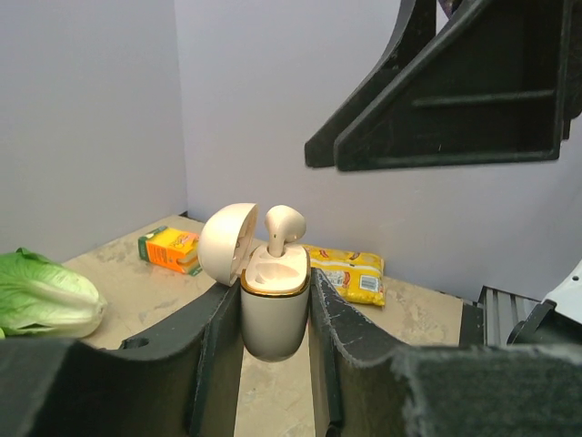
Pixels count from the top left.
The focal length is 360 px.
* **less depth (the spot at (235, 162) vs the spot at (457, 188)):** the spot at (457, 188)
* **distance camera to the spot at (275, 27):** 684 mm
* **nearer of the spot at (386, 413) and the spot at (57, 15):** the spot at (386, 413)
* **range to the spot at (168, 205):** 897 mm
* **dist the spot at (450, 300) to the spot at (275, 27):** 614 mm
